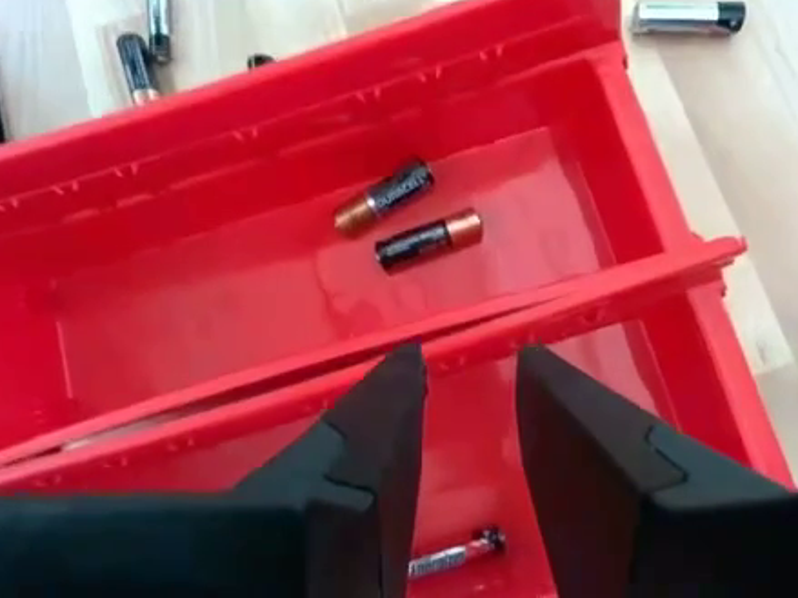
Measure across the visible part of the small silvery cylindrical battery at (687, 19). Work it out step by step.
True size ≈ 5.1 cm
Edge pixels: (631, 19), (744, 19)
Size in pixels = 744 − 631 = 113 px
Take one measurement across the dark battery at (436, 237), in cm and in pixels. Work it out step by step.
True size ≈ 4.9 cm
Edge pixels: (377, 258), (480, 223)
Size in pixels = √((480 − 377)² + (258 − 223)²) = 109 px
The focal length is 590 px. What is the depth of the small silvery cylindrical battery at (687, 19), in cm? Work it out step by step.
Depth = focal length × true size / size in pixels = 590 × 5.1 / 113 = 26.6 cm
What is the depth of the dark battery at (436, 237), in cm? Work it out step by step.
Depth = focal length × true size / size in pixels = 590 × 4.9 / 109 = 26.5 cm
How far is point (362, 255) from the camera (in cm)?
27.9
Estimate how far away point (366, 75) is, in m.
0.20
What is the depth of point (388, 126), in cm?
24.1
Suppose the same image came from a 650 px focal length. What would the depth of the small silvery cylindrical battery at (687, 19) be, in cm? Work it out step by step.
Depth = focal length × true size / size in pixels = 650 × 5.1 / 113 = 29.3 cm
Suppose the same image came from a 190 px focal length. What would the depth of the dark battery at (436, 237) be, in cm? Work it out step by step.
Depth = focal length × true size / size in pixels = 190 × 4.9 / 109 = 8.5 cm
